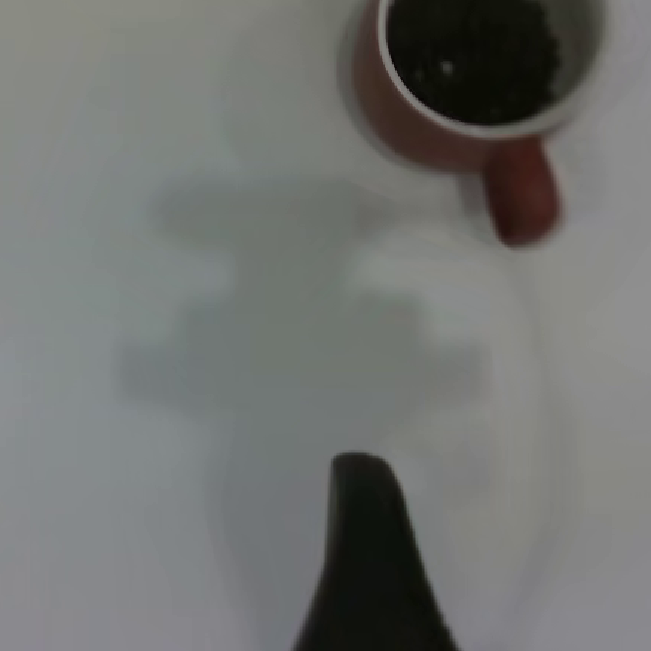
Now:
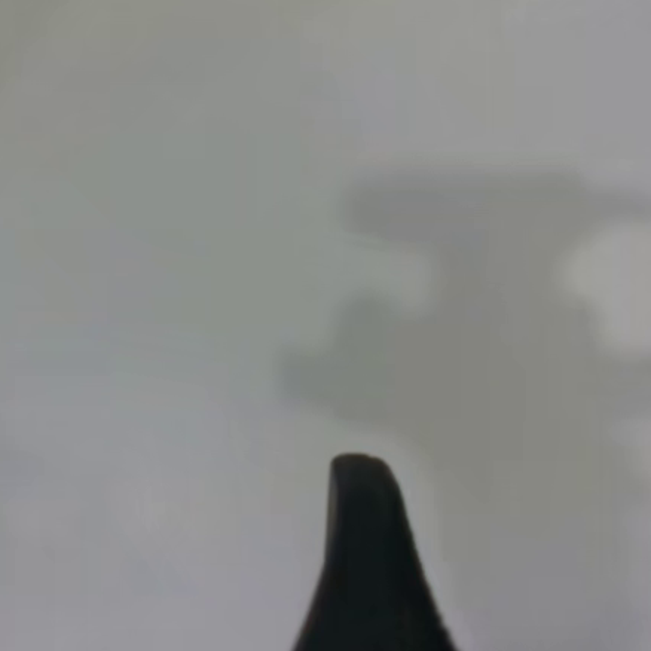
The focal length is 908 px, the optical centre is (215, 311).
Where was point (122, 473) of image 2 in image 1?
[78, 163]
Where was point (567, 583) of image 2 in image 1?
[487, 340]
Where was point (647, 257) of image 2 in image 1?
[642, 48]
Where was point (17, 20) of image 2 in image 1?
out of view
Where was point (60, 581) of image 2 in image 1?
out of view
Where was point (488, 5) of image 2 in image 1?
out of view
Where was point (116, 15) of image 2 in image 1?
out of view
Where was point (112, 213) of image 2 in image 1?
out of view
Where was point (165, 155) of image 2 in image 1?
out of view
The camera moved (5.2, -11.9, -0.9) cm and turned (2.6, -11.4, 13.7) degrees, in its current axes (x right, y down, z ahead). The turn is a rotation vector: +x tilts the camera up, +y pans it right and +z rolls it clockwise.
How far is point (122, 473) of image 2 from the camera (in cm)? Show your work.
Same point in image 1: (78, 163)
Lens distortion: small
With the camera's turn undone = (78, 163) rotated by (-2.6, 11.4, -13.7) degrees = (233, 221)
Shift in y = 221 - 473 = -252 px
Pixels from centre = 221 - 311 = -90 px
Depth = (focal length * move down - pixels from centre * move ahead) / shift = (908 * (-11.9) - (-90) * (-0.9)) / (-252) = (-10805.2 - 81) / (-252) = -10886.2 / (-252) = 43.2 cm
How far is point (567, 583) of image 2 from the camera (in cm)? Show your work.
Same point in image 1: (487, 340)
Lens distortion: small
With the camera's turn undone = (487, 340) rotated by (-2.6, 11.4, -13.7) degrees = (702, 292)
Shift in y = 292 - 583 = -291 px
Pixels from centre = 292 - 311 = -19 px
Depth = (focal length * move down - pixels from centre * move ahead) / shift = (908 * (-11.9) - (-19) * (-0.9)) / (-291) = (-10805.2 - 17.1) / (-291) = -10822.3 / (-291) = 37.2 cm
